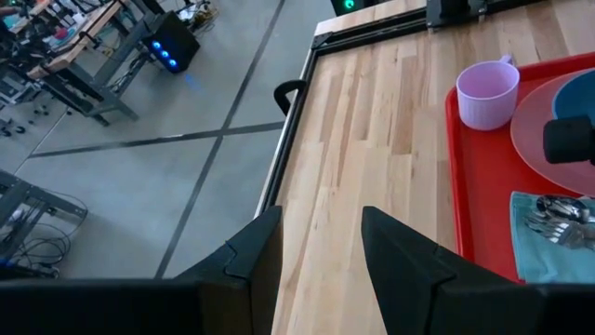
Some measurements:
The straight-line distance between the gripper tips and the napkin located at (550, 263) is 42.3 cm.
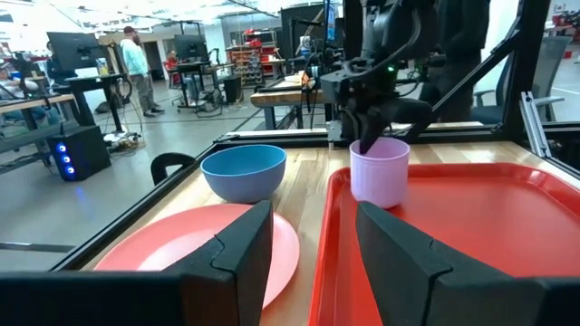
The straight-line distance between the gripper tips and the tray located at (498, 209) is 42.7 cm.
